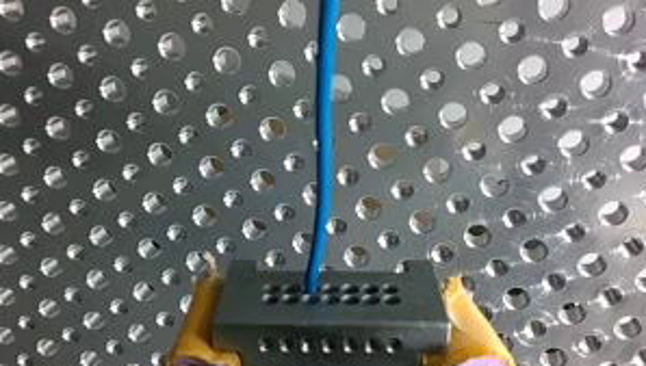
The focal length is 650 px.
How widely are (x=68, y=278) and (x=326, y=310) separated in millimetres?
182

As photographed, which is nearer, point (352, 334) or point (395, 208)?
point (352, 334)

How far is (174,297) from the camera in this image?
263 mm

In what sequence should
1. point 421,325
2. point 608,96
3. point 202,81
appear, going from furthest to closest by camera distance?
point 202,81 > point 608,96 > point 421,325

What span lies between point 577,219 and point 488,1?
8.0 centimetres

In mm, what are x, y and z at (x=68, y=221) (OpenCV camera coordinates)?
(-101, 16, 259)

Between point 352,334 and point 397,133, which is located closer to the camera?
point 352,334

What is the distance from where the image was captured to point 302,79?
0.740ft

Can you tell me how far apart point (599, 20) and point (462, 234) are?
8.3 cm

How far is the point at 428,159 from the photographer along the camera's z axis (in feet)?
0.747

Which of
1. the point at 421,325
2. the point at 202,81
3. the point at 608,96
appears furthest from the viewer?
the point at 202,81

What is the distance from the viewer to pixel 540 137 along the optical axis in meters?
0.219

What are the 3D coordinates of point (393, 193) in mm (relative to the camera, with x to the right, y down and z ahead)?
(25, 4, 234)

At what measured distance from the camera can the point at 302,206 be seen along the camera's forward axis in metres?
0.241

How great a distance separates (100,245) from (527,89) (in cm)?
17.2

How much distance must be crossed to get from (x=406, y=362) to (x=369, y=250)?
12.1 cm

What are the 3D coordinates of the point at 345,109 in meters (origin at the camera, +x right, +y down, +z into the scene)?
(0.008, -0.025, 0.227)

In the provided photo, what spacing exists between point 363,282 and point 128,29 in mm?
146

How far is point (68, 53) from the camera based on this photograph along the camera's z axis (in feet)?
0.776

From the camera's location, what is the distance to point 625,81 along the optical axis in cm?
20.9

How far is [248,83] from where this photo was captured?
9.03 inches

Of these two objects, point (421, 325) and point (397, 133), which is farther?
point (397, 133)

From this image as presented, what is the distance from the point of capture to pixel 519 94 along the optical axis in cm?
21.5
